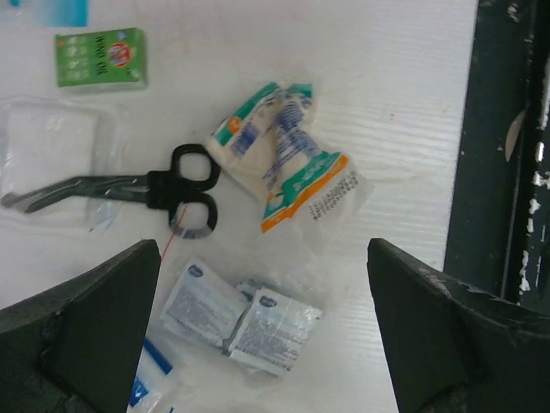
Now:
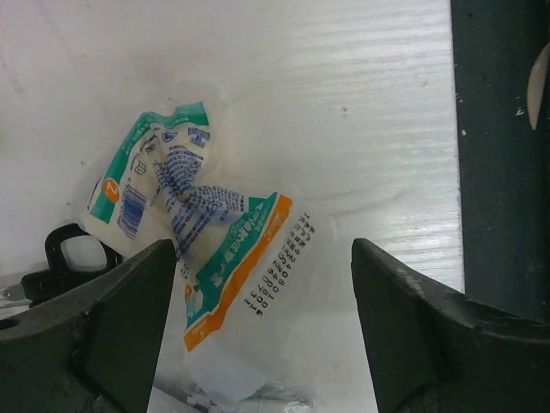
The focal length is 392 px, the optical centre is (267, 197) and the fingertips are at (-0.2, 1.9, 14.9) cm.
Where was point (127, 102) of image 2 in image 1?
[256, 76]
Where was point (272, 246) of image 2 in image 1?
[332, 181]
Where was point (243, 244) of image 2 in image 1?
[316, 172]
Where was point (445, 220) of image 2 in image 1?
[441, 205]
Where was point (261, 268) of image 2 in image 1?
[323, 191]
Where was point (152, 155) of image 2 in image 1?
[270, 108]
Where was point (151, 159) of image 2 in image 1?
[268, 110]
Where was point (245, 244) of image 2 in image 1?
[317, 173]
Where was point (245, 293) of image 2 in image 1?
[310, 202]
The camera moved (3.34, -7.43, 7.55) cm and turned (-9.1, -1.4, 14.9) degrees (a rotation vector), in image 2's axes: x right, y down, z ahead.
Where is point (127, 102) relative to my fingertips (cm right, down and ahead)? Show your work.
In image 1: (256, 76)
Lens distortion: small
Corrected for the turn = (256, 76) rotated by (9.1, 1.4, -14.9) degrees = (224, 11)
Shift in x = 224 - 127 = 97 px
Pixels from centre = 224 - 267 = -43 px
Depth = (focal length * move right - pixels from centre * move ahead) / shift = (392 * 3.34 - (-43) * 7.55) / 97 = (1309.28 - (-324.65)) / 97 = 1633.93 / 97 = 16.8 cm
Right of the camera = (x - centre x) * depth / focal length = (127 - 267) * 16.8 / 392 = -6.0 cm
Down from the camera = (y - centre y) * depth / focal length = (102 - 197) * 16.8 / 392 = -4.1 cm
From the fingertips = (right, down, depth) - fingertips = (-6.0, -4.1, 16.8) - (-0.2, 1.9, 14.9) = (-5.8, -6.0, 1.9) cm
Between the fingers? no
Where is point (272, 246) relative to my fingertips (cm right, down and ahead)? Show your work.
In image 1: (332, 181)
Lens distortion: small
Corrected for the turn = (332, 181) rotated by (9.1, 1.4, -14.9) degrees = (329, 100)
Shift in y = 100 - 246 = -146 px
Pixels from centre = 100 - 197 = -97 px
Depth = (focal length * move down - pixels from centre * move ahead) / shift = (392 * (-7.43) - (-97) * 7.55) / (-146) = (-2912.56 - (-732.35)) / (-146) = -2180.21 / (-146) = 14.9 cm
Right of the camera = (x - centre x) * depth / focal length = (272 - 267) * 14.9 / 392 = 0.2 cm
Down from the camera = (y - centre y) * depth / focal length = (246 - 197) * 14.9 / 392 = 1.9 cm
From the fingertips = (right, down, depth) - fingertips = (0.2, 1.9, 14.9) - (-0.2, 1.9, 14.9) = (0.4, 0.0, 0.0) cm
Between the fingers? yes
